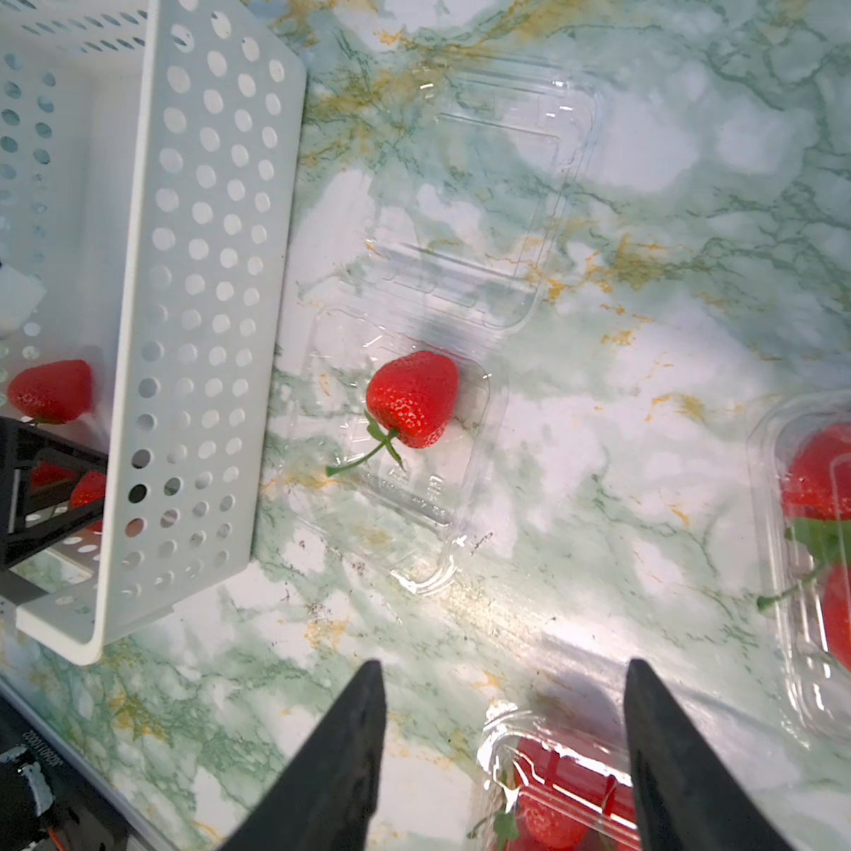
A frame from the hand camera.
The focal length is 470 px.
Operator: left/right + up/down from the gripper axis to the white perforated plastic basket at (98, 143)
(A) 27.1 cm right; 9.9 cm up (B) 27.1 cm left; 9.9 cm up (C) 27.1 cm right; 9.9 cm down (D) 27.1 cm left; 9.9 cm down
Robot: B
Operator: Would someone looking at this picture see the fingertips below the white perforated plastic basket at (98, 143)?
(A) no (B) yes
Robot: B
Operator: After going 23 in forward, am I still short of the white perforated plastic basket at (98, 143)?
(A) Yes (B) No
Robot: B
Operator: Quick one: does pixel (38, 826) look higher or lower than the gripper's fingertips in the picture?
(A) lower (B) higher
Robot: A
